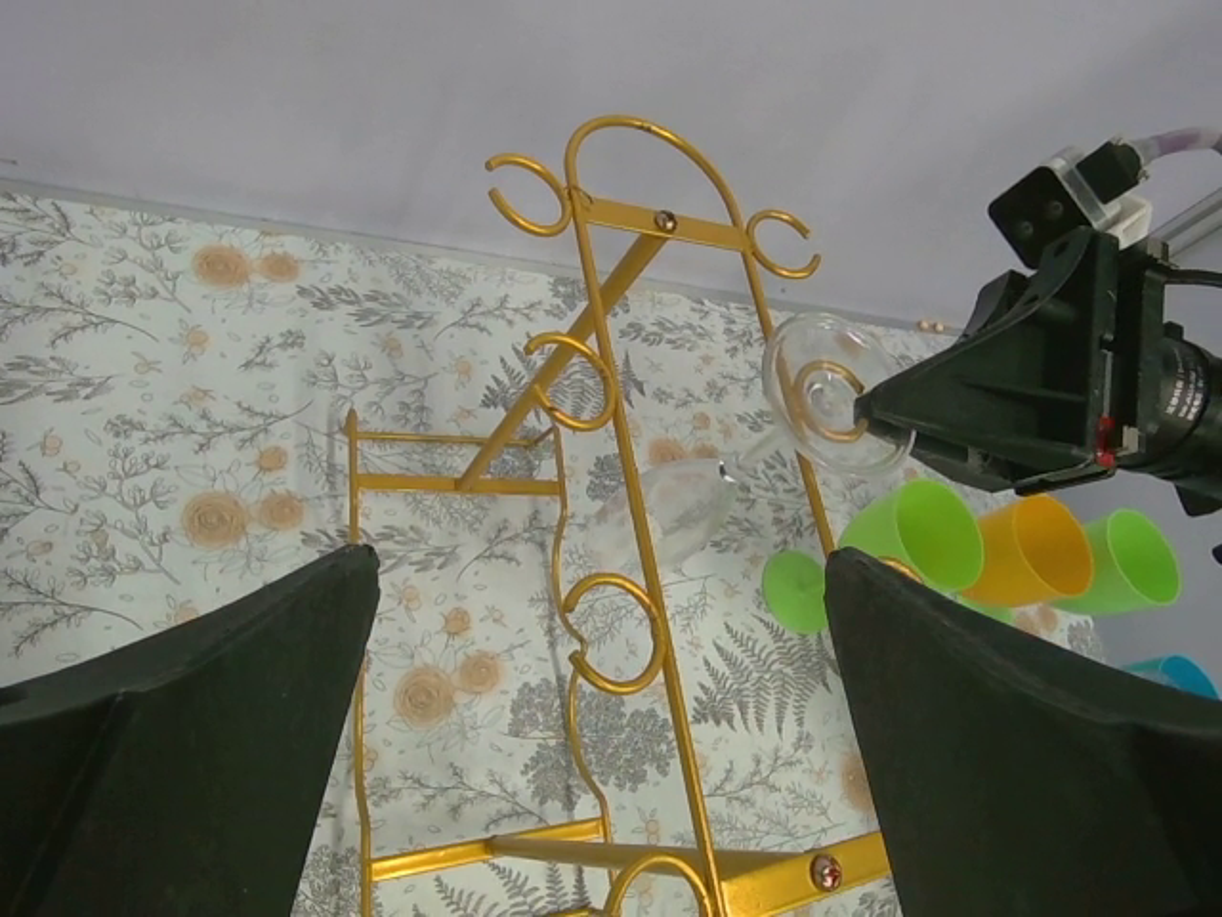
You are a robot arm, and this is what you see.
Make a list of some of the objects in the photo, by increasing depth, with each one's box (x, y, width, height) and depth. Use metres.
1. green plastic cup: [840, 480, 143, 112]; 0.570 m
2. orange plastic cup: [962, 495, 132, 113]; 0.617 m
3. green plastic cup: [1054, 508, 128, 107]; 0.648 m
4. green plastic cup: [762, 550, 67, 84]; 0.663 m
5. gold metal wine rack: [346, 117, 544, 800]; 0.688 m

